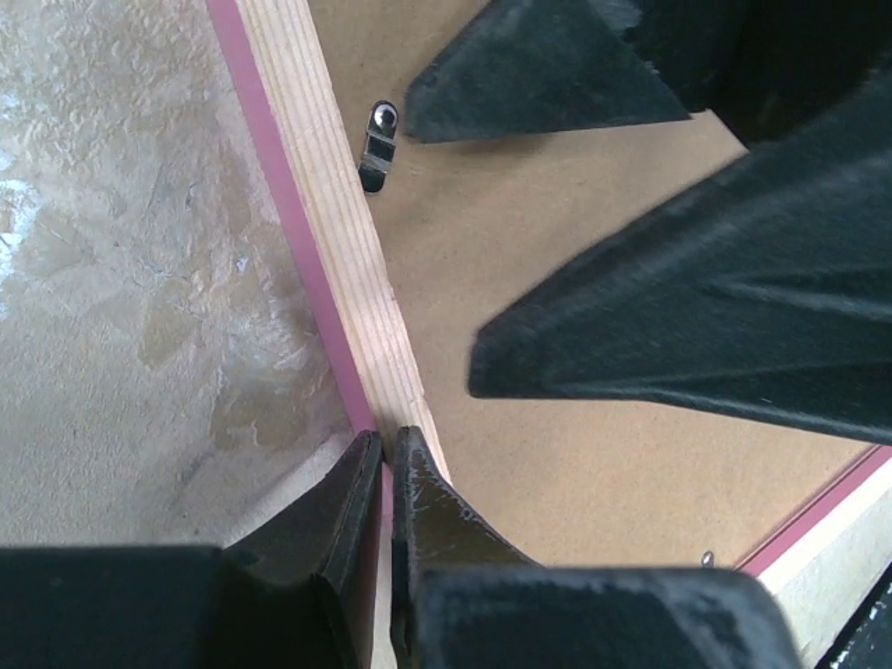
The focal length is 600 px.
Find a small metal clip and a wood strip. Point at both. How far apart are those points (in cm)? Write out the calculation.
Small metal clip: at (382, 119), depth ~ 15.0 cm
Wood strip: at (329, 222), depth ~ 13.8 cm
Difference in the image plane ~ 3.0 cm
Depth difference = 15.0 - 13.8 = 1.2 cm
Straight-line distance = sqrt(difference in the image plane**2 + depth difference**2) = sqrt(3.0**2 + 1.2**2) = 3.2 cm
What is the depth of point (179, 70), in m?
0.13
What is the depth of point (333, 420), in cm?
16.2
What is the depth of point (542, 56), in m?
0.13
